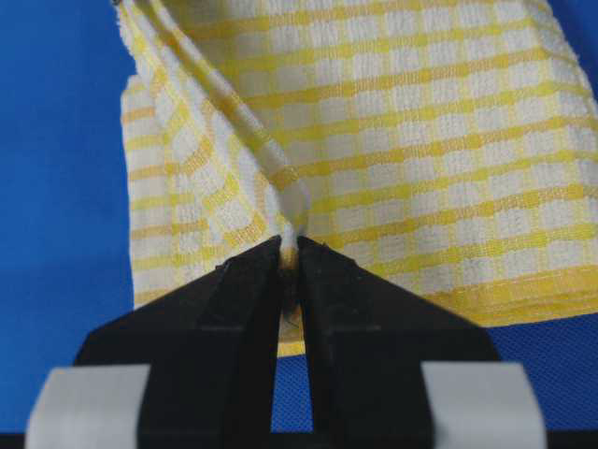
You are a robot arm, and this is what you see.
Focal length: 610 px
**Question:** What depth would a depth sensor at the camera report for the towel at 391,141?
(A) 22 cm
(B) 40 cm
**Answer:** A

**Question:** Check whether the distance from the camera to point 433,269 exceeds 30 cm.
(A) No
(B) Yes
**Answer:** A

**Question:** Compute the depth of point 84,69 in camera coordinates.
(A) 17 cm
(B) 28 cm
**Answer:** B

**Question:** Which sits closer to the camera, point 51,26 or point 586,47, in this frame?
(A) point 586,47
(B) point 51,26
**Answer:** A

